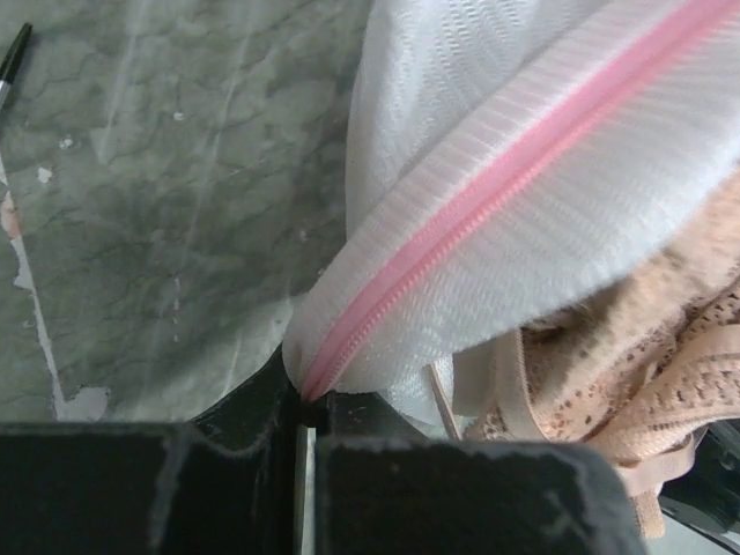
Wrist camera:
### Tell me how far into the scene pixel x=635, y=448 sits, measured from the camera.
Around 6.1 in

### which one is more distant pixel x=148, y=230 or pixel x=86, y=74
Pixel x=148, y=230

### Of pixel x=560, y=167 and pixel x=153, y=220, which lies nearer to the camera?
Pixel x=560, y=167

